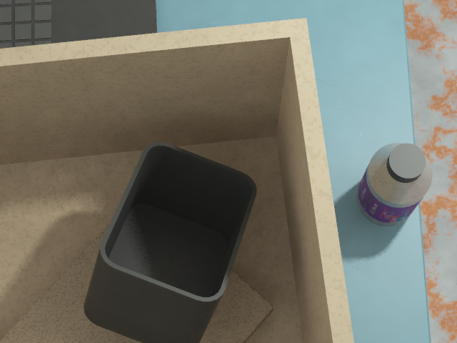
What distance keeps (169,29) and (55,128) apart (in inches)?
7.09

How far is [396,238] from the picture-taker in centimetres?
86.9

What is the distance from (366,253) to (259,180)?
0.118m

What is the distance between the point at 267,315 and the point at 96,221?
0.179 meters

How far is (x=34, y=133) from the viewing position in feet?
2.681

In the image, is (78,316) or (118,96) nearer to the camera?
(118,96)

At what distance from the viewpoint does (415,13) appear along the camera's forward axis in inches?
65.40

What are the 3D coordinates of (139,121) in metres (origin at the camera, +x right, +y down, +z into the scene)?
(-0.076, -0.043, 0.819)

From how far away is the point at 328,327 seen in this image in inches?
25.08

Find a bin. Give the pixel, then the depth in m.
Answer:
(171, 244), 0.822 m

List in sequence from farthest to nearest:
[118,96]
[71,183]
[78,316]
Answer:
[71,183]
[78,316]
[118,96]

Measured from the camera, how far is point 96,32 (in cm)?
91.6

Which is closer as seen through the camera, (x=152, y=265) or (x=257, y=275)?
(x=152, y=265)

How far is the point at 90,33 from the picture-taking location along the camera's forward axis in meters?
0.916

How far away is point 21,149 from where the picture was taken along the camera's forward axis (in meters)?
0.853

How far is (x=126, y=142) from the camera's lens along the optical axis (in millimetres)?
866

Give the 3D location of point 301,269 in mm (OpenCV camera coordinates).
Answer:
(60, 81, 782)

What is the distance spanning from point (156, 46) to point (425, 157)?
0.795ft
